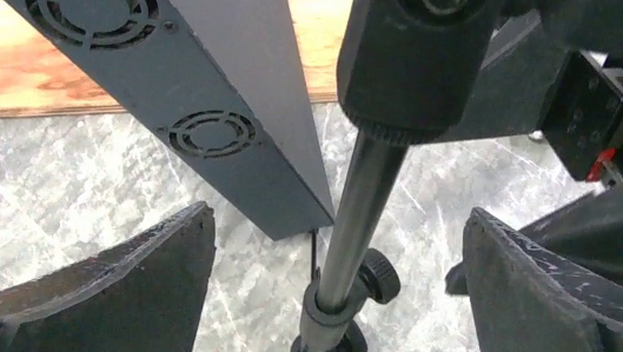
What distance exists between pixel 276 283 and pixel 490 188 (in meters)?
0.182

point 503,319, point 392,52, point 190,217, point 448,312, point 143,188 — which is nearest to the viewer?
point 392,52

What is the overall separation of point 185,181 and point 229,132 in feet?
0.534

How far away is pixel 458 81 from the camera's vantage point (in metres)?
0.068

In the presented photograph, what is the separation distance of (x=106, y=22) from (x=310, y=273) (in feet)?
0.740

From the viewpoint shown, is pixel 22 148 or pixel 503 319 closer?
pixel 503 319

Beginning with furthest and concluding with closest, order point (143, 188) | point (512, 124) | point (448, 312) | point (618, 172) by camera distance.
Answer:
point (143, 188) → point (448, 312) → point (512, 124) → point (618, 172)

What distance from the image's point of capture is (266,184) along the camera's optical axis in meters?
0.276

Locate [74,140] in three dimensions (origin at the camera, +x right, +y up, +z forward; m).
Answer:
(-0.175, 0.027, 0.394)

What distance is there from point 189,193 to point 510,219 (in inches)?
9.49

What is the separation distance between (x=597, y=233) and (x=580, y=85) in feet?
0.287

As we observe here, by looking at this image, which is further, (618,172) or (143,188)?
(143,188)

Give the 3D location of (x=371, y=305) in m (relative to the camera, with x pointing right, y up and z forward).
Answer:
(0.041, -0.086, 0.341)

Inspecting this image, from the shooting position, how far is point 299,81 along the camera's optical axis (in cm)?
36.8

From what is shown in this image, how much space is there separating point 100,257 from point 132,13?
92 mm

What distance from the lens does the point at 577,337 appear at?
6.9 centimetres

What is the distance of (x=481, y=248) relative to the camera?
126mm

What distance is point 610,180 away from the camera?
216 mm

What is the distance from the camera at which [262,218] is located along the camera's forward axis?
30.9 centimetres

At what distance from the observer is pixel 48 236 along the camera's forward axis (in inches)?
13.94

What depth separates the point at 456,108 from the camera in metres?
0.073

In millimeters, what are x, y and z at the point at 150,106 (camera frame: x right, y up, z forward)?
(-63, 28, 207)

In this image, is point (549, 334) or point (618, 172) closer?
point (549, 334)
